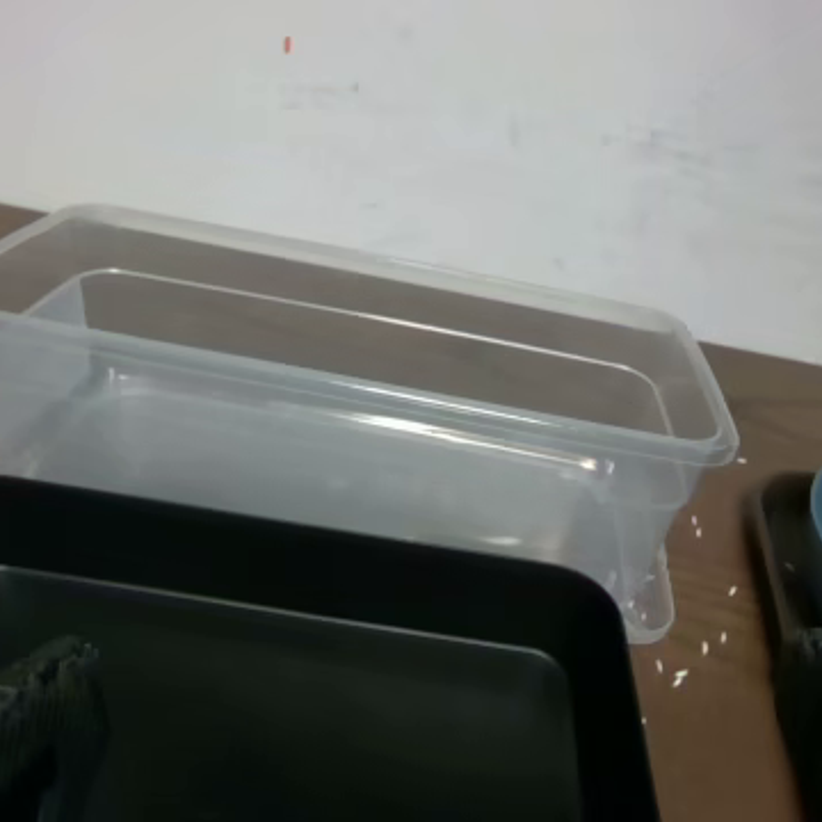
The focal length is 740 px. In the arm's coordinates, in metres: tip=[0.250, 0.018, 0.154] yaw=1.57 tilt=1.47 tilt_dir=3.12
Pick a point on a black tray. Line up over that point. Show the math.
Black tray: at (357, 677)
Where the gripper would land: below the picture
Offset right in the picture ≈ -0.002 m
Offset up in the picture ≈ 0.125 m
Picture right, in the arm's axes = (cos(yaw), sin(yaw)) = (cos(1.57), sin(1.57)) = (0.001, 1.000)
Picture up, in the arm's axes = (-sin(yaw), cos(yaw)) = (-1.000, 0.001)
Move = offset right × picture right + offset up × picture up = -0.002 × (0.001, 1.000) + 0.125 × (-1.000, 0.001) = (-0.125, -0.002) m
Goal = tip + move = (0.250, 0.018) + (-0.125, -0.002) = (0.125, 0.016) m
Length of the move = √((-0.125)² + (-0.002)²) = 0.125 m
Lined up to begin with (within 0.02 m)? 0.125 ≥ 0.02, so no
